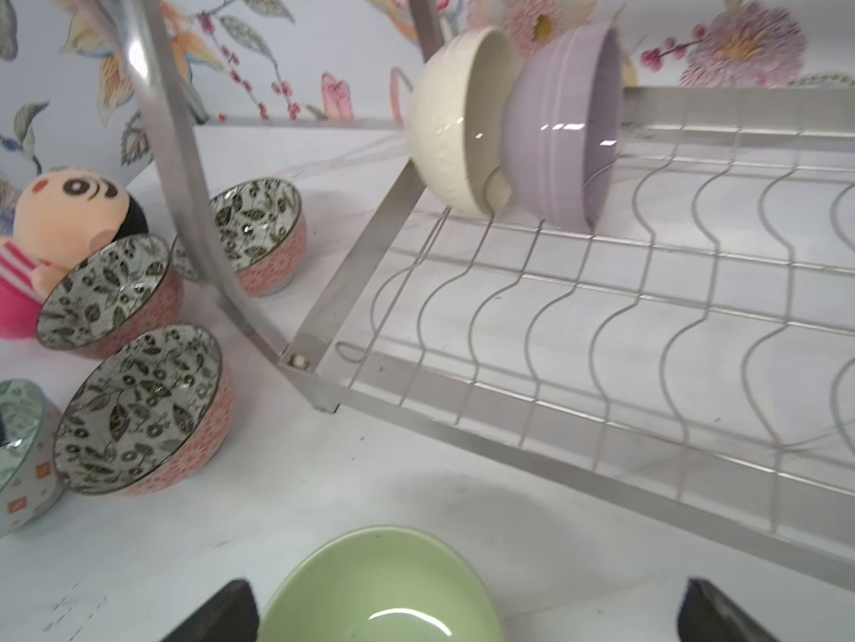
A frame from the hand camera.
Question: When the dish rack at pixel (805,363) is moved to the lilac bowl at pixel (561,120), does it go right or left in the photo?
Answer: left

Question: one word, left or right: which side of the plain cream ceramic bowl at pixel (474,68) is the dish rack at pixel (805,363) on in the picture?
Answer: right

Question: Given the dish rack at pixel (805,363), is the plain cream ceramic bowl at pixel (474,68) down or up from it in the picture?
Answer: up

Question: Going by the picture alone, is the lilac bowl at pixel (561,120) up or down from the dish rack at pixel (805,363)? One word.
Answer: up

